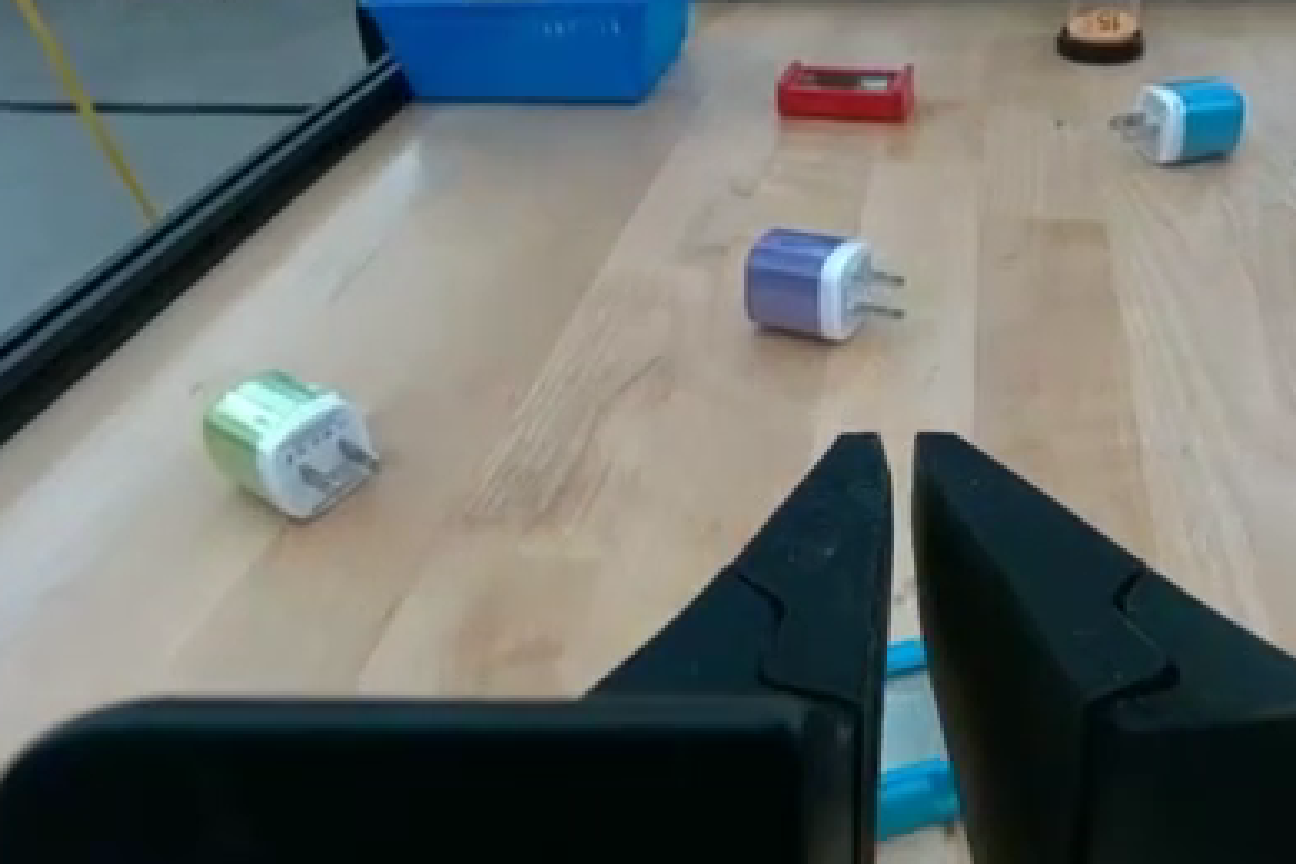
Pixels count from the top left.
Ignore everything else; how wide is the green plug at x=290, y=436 in cm? No need to be exact. 4cm
So how far is the green plug at x=290, y=436 from the purple plug at x=812, y=287 in cm? No need to be exact. 16cm
The green plug at x=290, y=436 — depth in cm? No need to be exact. 29cm
